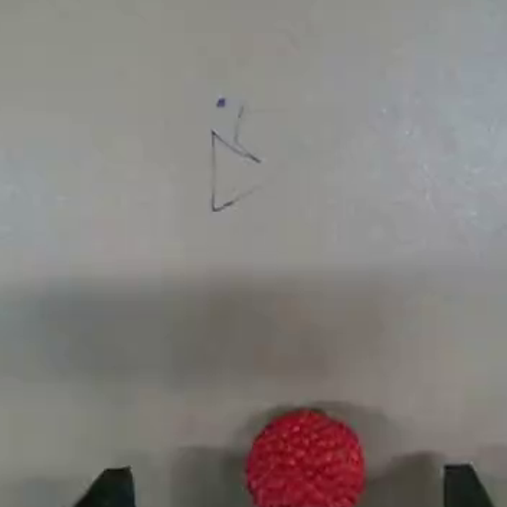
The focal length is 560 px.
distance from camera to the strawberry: 14 cm
